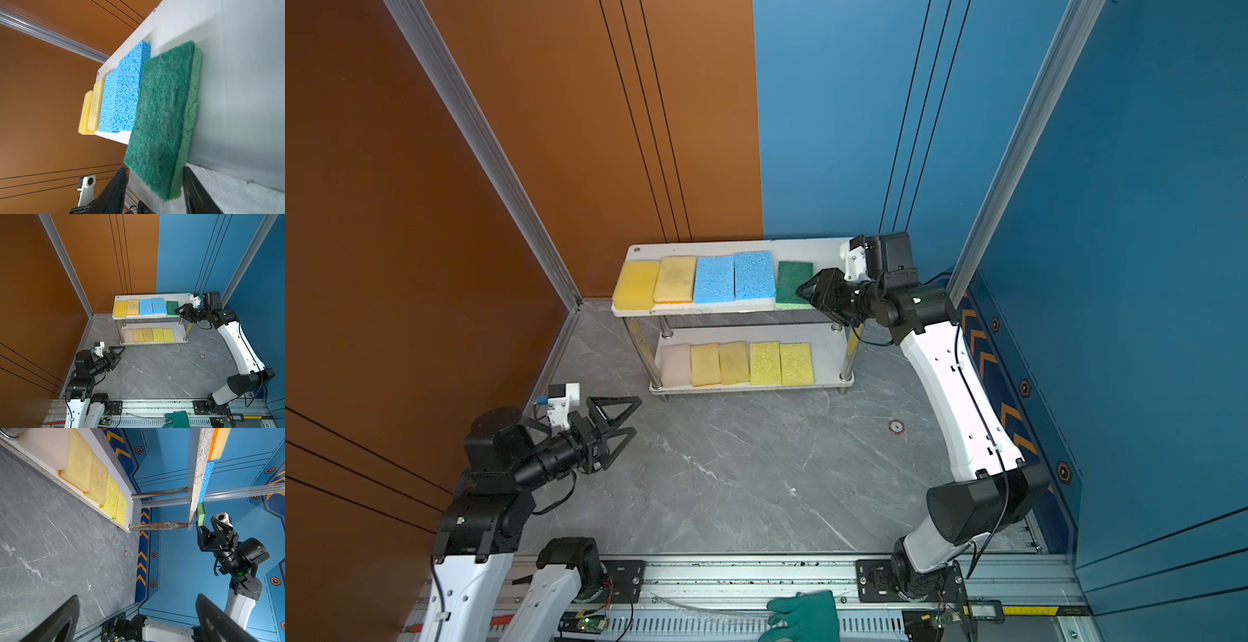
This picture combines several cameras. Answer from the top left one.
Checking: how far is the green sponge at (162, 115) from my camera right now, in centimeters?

approximately 10.7 cm

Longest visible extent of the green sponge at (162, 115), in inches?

approximately 4.6 in

